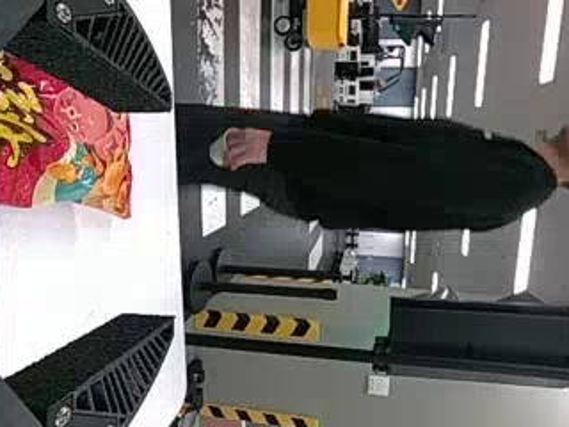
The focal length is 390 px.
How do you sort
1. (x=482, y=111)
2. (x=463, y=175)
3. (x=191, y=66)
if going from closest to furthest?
(x=463, y=175) < (x=191, y=66) < (x=482, y=111)

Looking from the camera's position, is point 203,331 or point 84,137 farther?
point 203,331

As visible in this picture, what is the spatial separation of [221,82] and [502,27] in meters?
4.24

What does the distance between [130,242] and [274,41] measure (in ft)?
12.82

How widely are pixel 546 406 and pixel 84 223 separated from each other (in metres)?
2.65

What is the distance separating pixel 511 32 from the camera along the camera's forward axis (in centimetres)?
454.5

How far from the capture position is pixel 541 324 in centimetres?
142.2

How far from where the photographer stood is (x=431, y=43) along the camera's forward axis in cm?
590.9

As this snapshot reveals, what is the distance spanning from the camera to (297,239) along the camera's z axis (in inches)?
234.58

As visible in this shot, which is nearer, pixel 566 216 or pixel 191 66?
pixel 191 66

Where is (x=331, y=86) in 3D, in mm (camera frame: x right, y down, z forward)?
(996, -2667, 8021)

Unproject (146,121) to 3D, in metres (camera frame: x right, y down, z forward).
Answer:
(-0.191, -0.128, 0.555)

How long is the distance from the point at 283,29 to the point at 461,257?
15.276 feet

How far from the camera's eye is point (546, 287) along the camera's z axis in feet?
10.71

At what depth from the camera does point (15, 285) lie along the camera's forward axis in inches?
14.45

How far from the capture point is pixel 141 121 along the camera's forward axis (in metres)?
0.54

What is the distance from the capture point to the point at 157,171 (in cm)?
58.6
